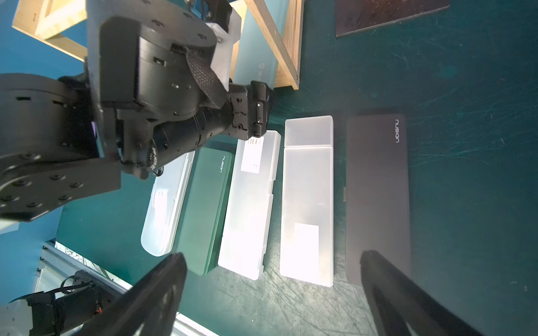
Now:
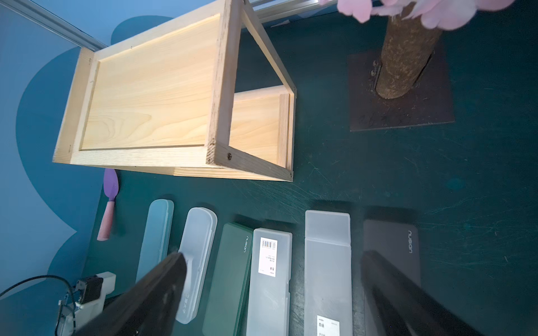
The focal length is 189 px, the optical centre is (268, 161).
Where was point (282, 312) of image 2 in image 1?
[258, 228]
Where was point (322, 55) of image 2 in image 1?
out of view
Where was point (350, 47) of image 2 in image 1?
out of view
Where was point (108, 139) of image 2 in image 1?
[57, 11]
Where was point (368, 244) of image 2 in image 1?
[351, 141]
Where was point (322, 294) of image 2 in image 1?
[300, 202]
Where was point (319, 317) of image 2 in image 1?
[297, 225]
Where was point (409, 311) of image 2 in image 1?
on the gripper
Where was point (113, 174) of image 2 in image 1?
hidden
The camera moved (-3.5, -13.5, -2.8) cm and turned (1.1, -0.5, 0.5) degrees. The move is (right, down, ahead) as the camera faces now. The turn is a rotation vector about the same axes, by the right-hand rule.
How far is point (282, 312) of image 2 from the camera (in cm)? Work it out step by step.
Same point in image 1: (258, 228)
Lens distortion: small, but non-square pixels can throw off triangulation
Estimated depth ≈ 31.6 cm
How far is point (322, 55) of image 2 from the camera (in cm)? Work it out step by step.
Same point in image 1: out of view, so can't triangulate
Estimated depth ≈ 38.5 cm
